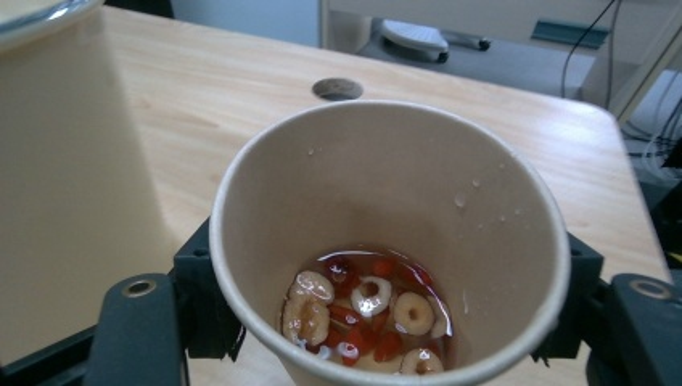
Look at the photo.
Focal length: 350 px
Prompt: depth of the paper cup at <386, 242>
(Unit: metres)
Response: 0.134 metres

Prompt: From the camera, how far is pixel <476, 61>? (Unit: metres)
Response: 1.869 metres

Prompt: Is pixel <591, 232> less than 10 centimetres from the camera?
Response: no

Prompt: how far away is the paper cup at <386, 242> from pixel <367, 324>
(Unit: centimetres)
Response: 3.6 centimetres

